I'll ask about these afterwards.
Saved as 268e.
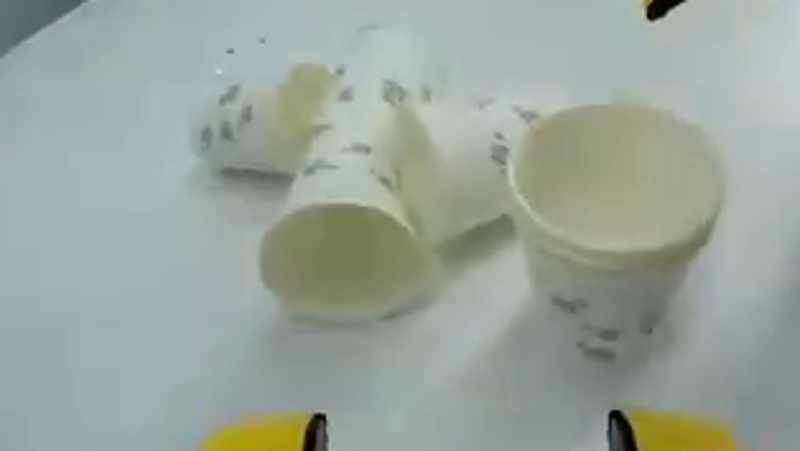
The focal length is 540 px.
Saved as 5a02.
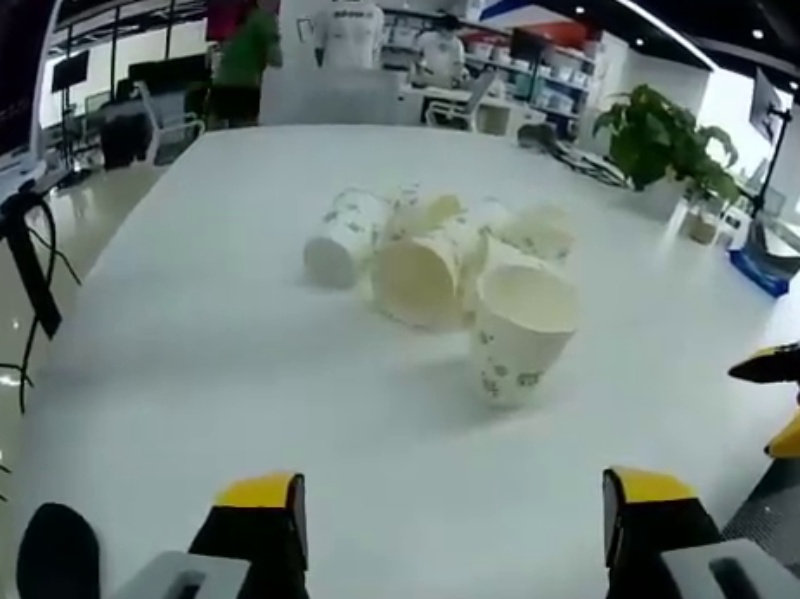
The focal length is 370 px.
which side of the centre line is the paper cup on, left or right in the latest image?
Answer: Right.
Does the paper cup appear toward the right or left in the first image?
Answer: Left.
